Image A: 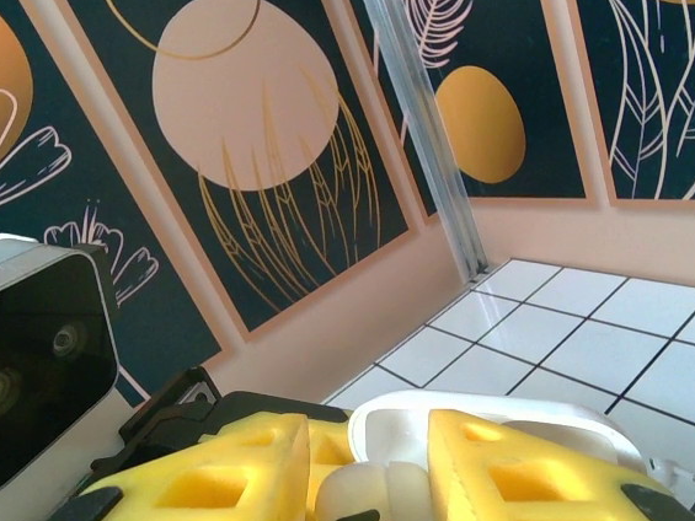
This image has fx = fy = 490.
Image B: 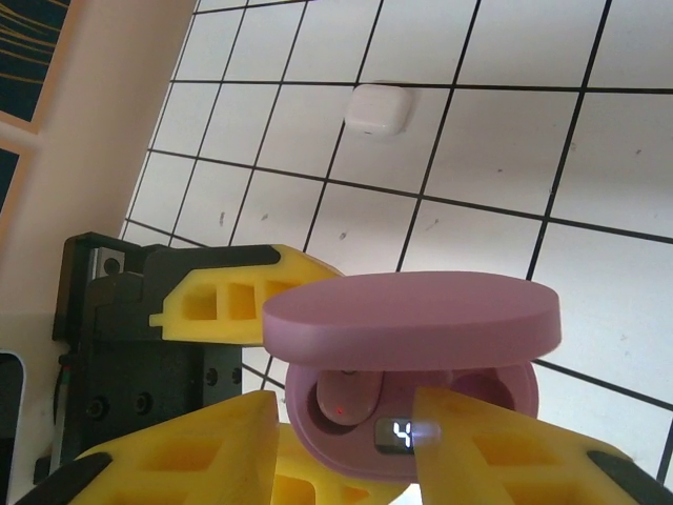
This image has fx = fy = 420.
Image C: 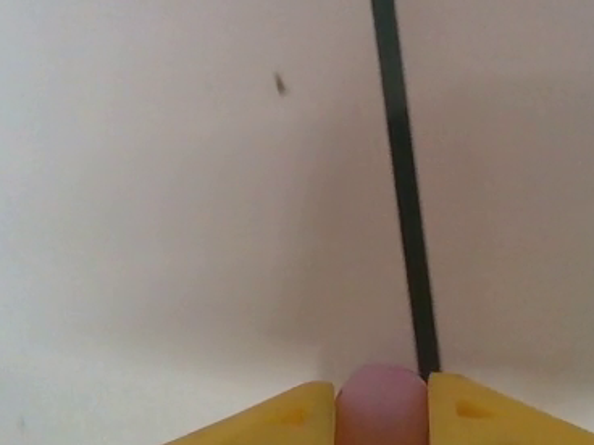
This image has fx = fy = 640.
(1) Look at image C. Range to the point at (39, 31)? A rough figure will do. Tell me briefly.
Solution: Approximately 5 inches.
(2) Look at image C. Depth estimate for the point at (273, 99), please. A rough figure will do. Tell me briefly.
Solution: 4 inches or so.
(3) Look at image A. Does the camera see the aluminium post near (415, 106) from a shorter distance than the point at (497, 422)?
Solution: No.
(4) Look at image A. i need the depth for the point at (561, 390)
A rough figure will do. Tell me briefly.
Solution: Close to 20 inches.
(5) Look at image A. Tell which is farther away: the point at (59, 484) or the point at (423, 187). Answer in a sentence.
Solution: That's the point at (423, 187).
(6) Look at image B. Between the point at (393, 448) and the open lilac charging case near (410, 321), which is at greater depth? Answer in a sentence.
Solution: The point at (393, 448) is deeper.
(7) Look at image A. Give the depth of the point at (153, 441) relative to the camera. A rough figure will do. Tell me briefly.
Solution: About 6 inches.
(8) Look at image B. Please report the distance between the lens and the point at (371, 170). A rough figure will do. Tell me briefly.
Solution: Estimated at 15 inches.
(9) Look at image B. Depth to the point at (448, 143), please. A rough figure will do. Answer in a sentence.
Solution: Its depth is about 14 inches.
